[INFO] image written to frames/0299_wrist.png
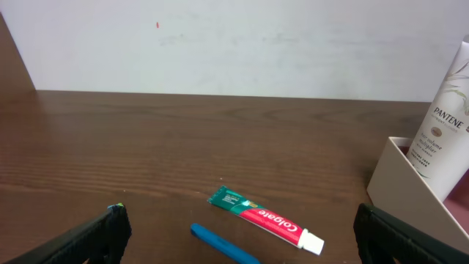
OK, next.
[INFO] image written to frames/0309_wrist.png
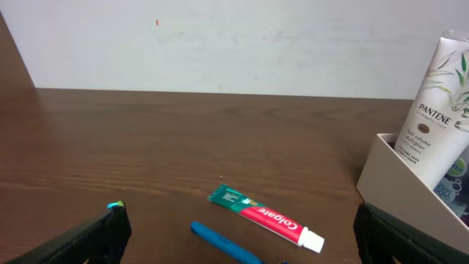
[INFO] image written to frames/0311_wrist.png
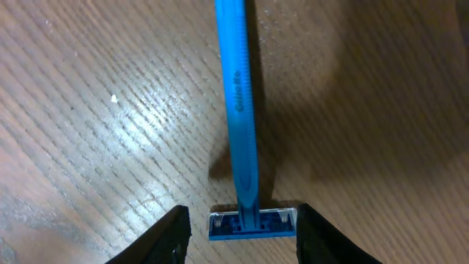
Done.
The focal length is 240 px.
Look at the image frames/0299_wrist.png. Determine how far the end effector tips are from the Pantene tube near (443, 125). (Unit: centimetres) Around 23.5 cm.
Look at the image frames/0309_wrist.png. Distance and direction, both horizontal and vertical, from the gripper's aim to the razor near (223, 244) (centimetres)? Left 1.4 cm and down 14.3 cm.
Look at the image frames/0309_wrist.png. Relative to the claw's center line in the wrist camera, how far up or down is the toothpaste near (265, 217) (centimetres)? Down 13.8 cm.
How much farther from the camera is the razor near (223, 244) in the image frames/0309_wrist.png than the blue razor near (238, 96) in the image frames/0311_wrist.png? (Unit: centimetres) 16.1 cm.
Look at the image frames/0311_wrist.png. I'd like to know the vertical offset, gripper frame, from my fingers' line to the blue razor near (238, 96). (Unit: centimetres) Up 4.5 cm.
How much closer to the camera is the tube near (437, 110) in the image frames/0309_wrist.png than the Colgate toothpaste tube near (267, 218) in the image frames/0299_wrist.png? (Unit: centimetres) 5.2 cm.
